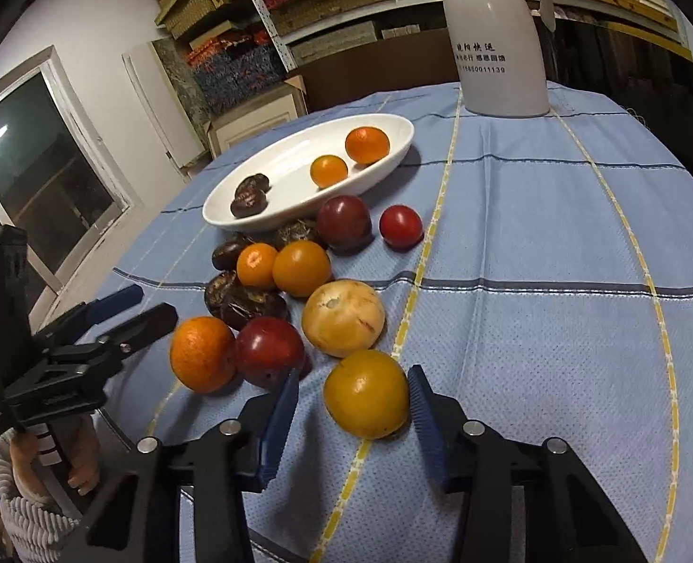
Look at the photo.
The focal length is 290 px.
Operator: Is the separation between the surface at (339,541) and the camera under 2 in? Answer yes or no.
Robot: No.
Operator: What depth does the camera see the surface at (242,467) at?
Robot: 2.4 in.
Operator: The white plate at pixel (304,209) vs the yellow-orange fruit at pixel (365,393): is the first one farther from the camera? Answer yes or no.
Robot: Yes.
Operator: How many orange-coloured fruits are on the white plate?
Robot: Two
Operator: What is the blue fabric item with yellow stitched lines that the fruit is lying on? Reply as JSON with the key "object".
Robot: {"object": "tablecloth"}
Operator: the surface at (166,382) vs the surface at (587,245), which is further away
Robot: The surface at (166,382).
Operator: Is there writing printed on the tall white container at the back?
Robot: Yes, there is
